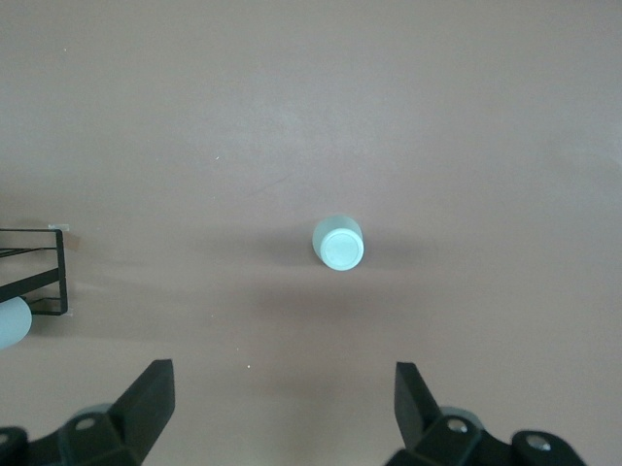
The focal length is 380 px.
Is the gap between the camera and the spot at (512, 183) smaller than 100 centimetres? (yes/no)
Yes.
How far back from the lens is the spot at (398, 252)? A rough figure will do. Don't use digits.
Fifty-eight centimetres.
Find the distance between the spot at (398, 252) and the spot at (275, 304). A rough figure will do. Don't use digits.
Twenty-one centimetres.
